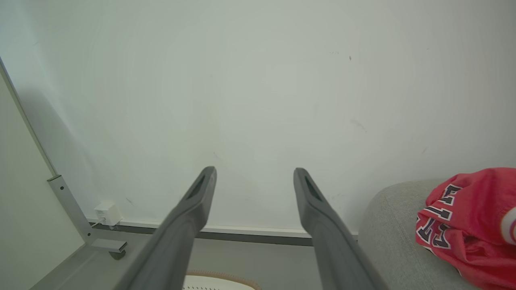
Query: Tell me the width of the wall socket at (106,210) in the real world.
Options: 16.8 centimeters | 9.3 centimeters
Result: 9.3 centimeters
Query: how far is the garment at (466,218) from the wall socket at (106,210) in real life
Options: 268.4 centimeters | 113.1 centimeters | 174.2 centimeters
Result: 113.1 centimeters
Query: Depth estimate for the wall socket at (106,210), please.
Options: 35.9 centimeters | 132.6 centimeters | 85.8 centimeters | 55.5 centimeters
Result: 85.8 centimeters
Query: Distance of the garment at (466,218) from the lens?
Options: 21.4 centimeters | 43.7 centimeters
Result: 21.4 centimeters
